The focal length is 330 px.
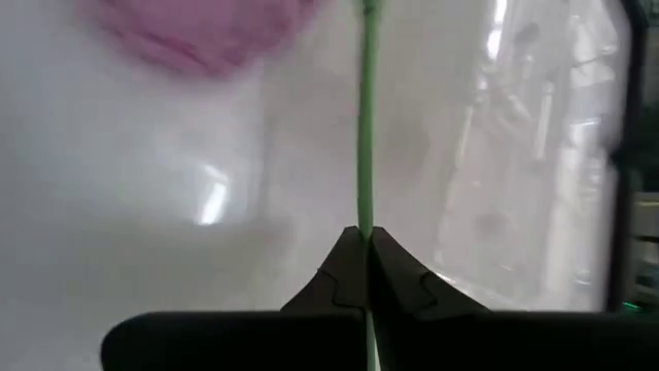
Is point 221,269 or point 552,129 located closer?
point 221,269

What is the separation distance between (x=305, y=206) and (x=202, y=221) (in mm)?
44

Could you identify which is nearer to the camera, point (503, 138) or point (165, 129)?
point (165, 129)

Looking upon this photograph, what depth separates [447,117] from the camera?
0.693 ft

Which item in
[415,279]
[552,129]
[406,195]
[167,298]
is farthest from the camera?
[552,129]

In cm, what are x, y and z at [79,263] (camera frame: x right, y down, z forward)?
(-7.6, 2.3, 9.8)

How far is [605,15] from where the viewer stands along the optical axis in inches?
16.73

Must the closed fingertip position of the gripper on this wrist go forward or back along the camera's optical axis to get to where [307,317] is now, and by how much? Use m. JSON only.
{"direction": "back", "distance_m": 0.074}

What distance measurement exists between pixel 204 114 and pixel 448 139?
0.491 ft

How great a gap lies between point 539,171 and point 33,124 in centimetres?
32.8

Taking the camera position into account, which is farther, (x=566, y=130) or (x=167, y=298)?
(x=566, y=130)

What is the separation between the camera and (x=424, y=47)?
0.201 meters

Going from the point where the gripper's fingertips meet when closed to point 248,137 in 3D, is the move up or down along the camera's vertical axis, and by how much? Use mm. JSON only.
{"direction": "up", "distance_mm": 38}

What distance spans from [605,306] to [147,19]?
488 mm

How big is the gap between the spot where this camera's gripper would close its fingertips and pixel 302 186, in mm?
47

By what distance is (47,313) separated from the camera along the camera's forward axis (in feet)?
0.305

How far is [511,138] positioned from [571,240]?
14.8cm

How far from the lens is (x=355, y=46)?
6.58 inches

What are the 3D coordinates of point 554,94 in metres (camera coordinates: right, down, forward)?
(0.211, -0.090, 0.316)

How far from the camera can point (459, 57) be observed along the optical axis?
0.732ft

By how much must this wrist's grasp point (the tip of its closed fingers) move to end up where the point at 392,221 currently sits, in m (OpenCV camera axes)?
(0.021, -0.001, 0.069)

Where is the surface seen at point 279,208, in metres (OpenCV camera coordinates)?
(-0.023, 0.009, 0.138)

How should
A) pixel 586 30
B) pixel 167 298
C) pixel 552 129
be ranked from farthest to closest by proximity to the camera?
pixel 586 30
pixel 552 129
pixel 167 298

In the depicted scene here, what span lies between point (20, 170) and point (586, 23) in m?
0.509

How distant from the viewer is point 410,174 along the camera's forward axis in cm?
18.7

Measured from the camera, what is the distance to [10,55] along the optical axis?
3.59 inches

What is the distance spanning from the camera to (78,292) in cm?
9.7
